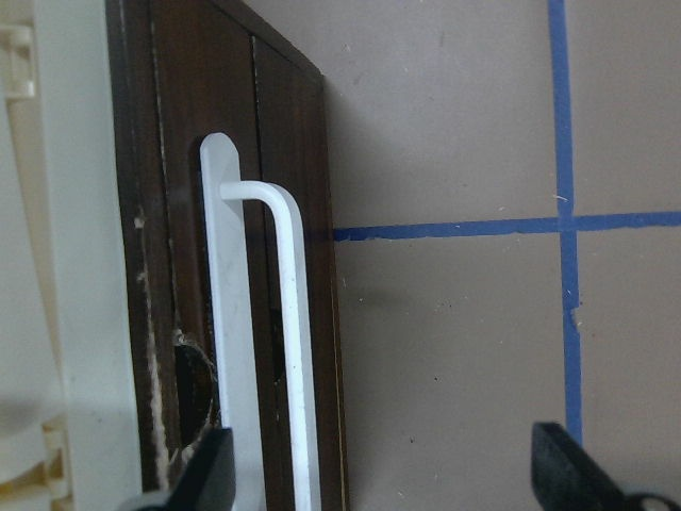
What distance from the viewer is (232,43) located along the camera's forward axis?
0.757 feet

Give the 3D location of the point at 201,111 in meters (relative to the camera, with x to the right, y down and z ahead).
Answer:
(-0.060, -0.058, 0.204)

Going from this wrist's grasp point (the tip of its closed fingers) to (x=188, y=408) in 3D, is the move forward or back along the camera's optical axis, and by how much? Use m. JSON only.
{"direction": "forward", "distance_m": 0.031}

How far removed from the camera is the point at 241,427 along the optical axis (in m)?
0.21

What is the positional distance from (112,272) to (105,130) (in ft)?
0.15

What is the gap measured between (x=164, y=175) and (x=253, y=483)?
0.14m

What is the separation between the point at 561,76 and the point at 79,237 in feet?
0.96

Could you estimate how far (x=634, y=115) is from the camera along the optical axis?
0.30 meters

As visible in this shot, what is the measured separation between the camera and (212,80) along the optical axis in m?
0.21

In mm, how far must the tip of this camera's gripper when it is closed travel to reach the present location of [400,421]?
212

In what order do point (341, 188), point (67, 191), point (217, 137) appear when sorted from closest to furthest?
1. point (67, 191)
2. point (217, 137)
3. point (341, 188)

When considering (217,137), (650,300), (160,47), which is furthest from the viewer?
(650,300)

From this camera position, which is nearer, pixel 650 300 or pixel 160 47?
pixel 160 47

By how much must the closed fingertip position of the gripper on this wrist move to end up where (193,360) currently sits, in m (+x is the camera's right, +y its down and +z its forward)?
(-0.071, -0.018, 0.033)

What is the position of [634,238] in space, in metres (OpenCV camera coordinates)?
(0.180, -0.008, 0.308)

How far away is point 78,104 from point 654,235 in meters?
0.32

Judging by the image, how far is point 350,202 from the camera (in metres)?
0.36

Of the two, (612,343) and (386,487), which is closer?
(612,343)

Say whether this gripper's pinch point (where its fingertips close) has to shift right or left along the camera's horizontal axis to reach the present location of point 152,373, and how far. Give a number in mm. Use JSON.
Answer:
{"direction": "left", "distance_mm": 78}

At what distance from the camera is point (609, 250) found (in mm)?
312

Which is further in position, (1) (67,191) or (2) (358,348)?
(2) (358,348)

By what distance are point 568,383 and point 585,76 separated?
0.20 metres

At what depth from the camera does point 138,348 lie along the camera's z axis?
0.17 m

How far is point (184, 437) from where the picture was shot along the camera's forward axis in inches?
7.28

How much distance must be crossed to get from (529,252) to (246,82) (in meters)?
0.21

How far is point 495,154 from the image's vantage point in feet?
1.08

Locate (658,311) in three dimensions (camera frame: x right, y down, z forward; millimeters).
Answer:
(194, 37, 306)
